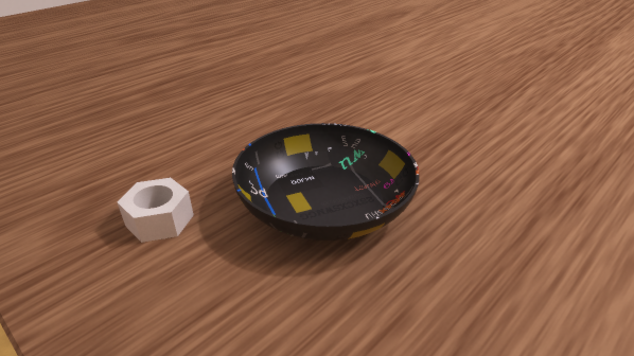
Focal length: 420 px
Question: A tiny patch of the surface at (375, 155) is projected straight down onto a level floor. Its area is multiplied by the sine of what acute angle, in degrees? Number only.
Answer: 36

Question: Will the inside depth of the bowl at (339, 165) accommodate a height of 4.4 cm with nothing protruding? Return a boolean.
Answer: False

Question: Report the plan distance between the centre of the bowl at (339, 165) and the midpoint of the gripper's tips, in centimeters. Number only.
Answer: 16.2

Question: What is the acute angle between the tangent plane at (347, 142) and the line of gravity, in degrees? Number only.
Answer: 31

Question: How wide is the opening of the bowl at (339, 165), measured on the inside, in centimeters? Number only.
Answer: 9.7

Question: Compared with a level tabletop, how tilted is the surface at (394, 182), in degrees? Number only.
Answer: 45

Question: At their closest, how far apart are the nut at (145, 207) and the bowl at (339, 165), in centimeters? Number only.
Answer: 2.5

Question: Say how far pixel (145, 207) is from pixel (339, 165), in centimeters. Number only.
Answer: 11.9

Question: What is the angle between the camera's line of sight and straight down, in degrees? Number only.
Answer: 56

